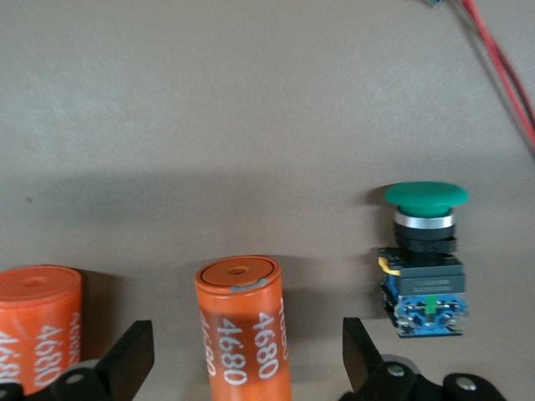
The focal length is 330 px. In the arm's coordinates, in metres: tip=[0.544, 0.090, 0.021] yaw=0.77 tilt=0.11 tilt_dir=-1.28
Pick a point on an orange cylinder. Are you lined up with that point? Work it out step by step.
Orange cylinder: at (243, 326)
Where the gripper would land: (249, 326)
Gap right in the picture: about -0.002 m
Gap up in the picture: about 0.006 m
Picture right, in the arm's axes = (cos(yaw), sin(yaw)) = (cos(0.77), sin(0.77)) = (0.718, 0.696)
Picture up, in the arm's axes = (-sin(yaw), cos(yaw)) = (-0.696, 0.718)
Move = gap right * picture right + gap up * picture up = -0.002 * (0.718, 0.696) + 0.006 * (-0.696, 0.718) = (-0.006, 0.003) m
New position = tip + move = (0.544, 0.090) + (-0.006, 0.003) = (0.538, 0.093) m
Length of the move = sqrt((-0.006)^2 + 0.003^2) = 0.007 m
Lined up (within 0.02 m)? 0.007 < 0.02, so yes
